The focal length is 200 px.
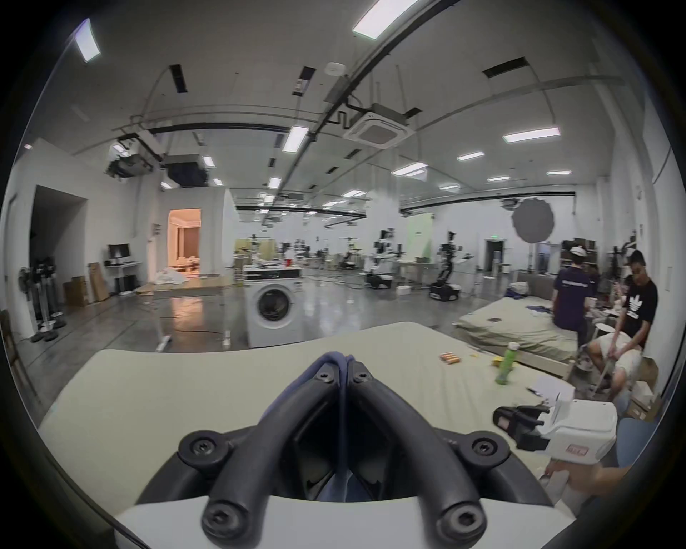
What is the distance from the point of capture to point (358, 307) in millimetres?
3621

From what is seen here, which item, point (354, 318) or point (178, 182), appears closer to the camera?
point (354, 318)

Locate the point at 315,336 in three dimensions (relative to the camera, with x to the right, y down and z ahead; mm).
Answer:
(-348, 747, 2389)

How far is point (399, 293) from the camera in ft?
15.132

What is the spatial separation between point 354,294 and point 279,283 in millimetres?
2883

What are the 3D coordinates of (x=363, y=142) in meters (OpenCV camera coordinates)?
(0.396, -2.710, 3.541)

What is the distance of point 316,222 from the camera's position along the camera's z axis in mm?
8431

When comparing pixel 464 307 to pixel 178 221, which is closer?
pixel 464 307

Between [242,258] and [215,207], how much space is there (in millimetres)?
1929

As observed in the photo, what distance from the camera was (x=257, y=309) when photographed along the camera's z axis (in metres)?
1.902

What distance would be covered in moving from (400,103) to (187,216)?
735.7 cm

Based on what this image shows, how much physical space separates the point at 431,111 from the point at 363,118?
344.8 centimetres

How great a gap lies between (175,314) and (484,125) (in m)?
9.189

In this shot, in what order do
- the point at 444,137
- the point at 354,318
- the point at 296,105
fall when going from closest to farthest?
the point at 354,318 → the point at 296,105 → the point at 444,137

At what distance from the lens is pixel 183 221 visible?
529.4 cm

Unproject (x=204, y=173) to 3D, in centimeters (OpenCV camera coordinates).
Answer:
(-422.0, -308.5, 466.3)

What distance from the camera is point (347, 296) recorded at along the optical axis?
4.500 metres

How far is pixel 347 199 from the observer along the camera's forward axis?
882.3 centimetres

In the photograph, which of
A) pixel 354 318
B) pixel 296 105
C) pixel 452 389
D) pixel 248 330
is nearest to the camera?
pixel 452 389

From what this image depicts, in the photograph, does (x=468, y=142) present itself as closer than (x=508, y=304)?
No

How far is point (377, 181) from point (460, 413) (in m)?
7.696

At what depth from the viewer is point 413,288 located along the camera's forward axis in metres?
5.280

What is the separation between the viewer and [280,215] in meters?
7.993
